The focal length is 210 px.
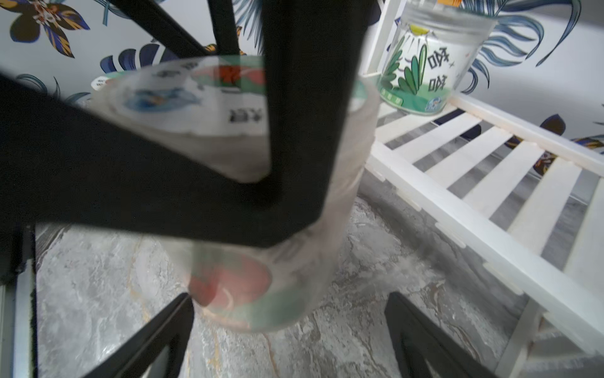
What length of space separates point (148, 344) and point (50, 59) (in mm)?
602

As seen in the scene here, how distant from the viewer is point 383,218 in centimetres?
31.4

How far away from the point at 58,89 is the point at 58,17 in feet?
0.415

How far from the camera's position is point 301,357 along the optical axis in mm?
195

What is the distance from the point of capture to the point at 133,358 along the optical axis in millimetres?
61

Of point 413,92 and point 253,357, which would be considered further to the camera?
point 413,92

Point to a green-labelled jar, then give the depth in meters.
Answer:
[427, 65], 0.211 meters

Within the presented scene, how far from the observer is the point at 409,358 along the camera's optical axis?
0.082 metres

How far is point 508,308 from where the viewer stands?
0.244 meters

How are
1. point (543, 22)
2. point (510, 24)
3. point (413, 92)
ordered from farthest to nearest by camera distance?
point (510, 24)
point (543, 22)
point (413, 92)

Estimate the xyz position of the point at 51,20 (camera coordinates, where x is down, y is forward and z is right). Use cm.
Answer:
(-27.5, 37.9, -43.4)

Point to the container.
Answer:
(252,287)

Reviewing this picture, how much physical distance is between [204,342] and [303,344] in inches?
3.61

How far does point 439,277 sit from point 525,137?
17.3 centimetres

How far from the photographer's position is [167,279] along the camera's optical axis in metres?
0.225

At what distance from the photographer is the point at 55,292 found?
0.678 ft

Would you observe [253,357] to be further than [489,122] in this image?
No

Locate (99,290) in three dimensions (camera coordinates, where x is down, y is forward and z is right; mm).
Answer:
(99, 212, -194)

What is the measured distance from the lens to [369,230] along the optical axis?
11.67 inches
